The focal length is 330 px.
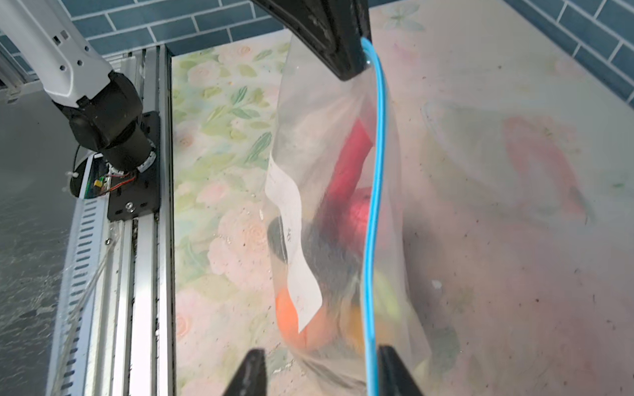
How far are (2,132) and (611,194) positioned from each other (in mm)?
973

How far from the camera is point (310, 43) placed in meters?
0.132

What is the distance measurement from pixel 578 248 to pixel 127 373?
537 millimetres

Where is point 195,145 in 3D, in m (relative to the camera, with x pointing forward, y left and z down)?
(0.545, 0.199, -0.081)

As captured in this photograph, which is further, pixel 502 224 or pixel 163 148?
pixel 163 148

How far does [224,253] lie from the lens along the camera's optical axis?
444 millimetres

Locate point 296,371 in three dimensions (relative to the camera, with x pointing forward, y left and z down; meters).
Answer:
(0.367, 0.022, 0.169)

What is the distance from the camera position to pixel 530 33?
0.628m

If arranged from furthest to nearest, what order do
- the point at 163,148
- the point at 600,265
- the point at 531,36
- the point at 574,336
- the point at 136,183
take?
the point at 531,36, the point at 163,148, the point at 136,183, the point at 600,265, the point at 574,336

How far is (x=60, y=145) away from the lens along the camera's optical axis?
569mm

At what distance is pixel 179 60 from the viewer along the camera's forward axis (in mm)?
670

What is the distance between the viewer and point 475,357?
361 mm

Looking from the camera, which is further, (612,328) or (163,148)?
(163,148)

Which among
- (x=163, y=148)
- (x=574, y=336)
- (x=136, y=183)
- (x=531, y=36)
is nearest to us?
(x=574, y=336)

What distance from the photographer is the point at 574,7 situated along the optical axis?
58.0 cm

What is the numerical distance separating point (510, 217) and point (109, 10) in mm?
769

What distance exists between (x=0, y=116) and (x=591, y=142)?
100.8cm

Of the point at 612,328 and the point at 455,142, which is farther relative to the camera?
the point at 455,142

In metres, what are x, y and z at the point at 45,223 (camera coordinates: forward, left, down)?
(0.489, 0.395, 0.033)

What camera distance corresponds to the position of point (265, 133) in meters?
0.546

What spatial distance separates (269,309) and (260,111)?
31.7 cm

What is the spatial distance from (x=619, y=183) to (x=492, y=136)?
0.162 meters

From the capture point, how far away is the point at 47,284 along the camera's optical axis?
0.439 m
